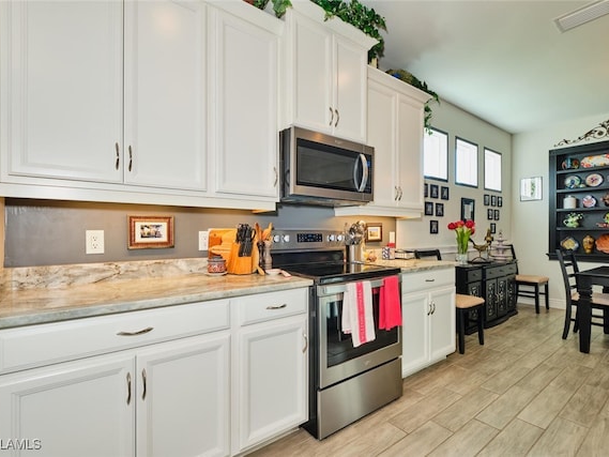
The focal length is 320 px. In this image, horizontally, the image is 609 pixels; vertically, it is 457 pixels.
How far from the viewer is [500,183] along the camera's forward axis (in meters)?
5.22

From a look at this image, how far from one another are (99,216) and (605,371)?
3930 millimetres

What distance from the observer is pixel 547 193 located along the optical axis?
4.97 metres

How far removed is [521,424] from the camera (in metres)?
1.93

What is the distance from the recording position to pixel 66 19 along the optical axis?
1.41m

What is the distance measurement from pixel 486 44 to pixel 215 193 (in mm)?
2775

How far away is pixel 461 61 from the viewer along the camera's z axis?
123 inches

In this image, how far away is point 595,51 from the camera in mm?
2938

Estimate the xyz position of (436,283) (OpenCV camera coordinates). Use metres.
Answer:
(1.09, 0.45, 2.61)

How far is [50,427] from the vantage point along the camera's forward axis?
3.74 feet

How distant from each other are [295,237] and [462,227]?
2501 millimetres

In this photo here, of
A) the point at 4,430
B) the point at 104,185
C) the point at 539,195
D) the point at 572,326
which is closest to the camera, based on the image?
the point at 4,430

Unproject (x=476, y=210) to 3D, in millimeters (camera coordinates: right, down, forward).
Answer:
(2550, -269, 4660)

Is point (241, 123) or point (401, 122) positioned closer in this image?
point (241, 123)

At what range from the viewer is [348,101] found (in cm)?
233

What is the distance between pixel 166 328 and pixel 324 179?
1294mm

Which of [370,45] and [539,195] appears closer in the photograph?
[370,45]

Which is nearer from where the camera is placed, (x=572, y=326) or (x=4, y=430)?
(x=4, y=430)

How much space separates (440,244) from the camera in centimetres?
402

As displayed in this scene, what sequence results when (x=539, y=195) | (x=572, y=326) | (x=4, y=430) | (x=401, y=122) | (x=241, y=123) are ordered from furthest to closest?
(x=539, y=195) → (x=572, y=326) → (x=401, y=122) → (x=241, y=123) → (x=4, y=430)

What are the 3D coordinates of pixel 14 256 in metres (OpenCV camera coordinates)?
(-1.38, 0.13, 1.53)

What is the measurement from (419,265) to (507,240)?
383cm

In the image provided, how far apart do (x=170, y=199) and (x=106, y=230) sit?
41cm
